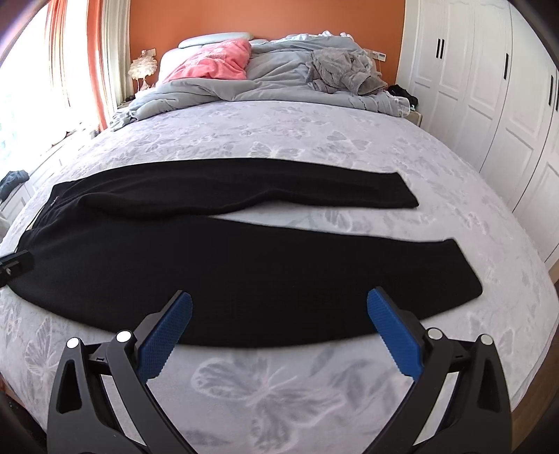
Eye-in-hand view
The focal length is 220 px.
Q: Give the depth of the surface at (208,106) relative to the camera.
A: ~87.0 cm.
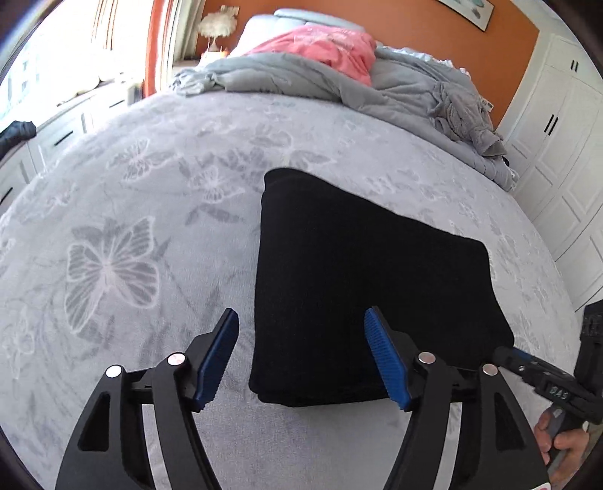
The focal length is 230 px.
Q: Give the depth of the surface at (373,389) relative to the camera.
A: ~13.9 cm.
